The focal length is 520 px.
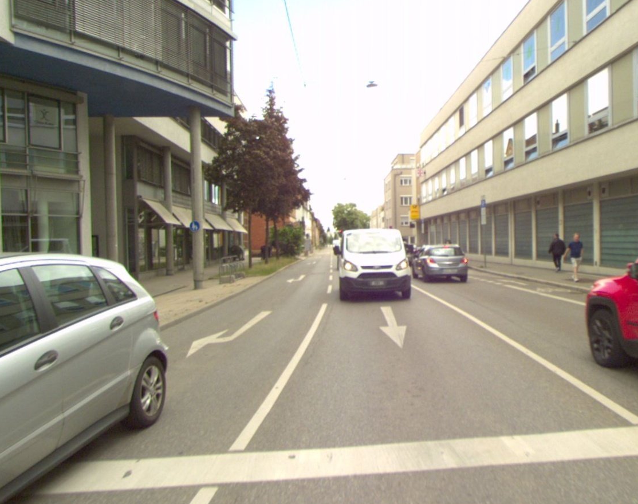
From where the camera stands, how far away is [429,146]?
53.0m

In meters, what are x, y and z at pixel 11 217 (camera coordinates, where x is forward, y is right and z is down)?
(17.45, -9.11, -1.05)

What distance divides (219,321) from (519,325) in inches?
265

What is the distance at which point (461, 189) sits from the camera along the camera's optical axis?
3889cm

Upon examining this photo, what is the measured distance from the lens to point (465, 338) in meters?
8.62

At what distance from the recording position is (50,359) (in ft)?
12.3

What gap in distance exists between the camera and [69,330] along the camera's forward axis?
465 cm

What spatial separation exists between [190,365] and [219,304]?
6976mm

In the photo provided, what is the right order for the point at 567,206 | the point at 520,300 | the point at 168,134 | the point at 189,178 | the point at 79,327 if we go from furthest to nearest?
the point at 189,178 → the point at 168,134 → the point at 567,206 → the point at 520,300 → the point at 79,327

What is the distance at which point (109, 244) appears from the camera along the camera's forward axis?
27086mm

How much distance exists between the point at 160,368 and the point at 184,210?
29.1 meters

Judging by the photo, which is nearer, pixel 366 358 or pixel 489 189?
pixel 366 358

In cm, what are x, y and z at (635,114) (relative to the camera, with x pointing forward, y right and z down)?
(1575, 1048, -452)

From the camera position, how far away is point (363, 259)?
1399 cm

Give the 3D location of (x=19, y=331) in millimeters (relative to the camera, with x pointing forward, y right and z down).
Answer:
(3587, -1824, 500)

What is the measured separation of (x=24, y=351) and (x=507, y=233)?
31.1 m

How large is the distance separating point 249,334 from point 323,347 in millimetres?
2175

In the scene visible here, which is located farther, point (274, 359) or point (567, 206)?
point (567, 206)

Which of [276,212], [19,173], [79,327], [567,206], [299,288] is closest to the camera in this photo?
[79,327]

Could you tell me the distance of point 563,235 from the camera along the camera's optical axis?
2304cm

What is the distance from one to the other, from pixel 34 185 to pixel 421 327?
13649 millimetres

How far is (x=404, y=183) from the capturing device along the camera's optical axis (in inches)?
3040

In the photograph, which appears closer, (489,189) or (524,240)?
(524,240)
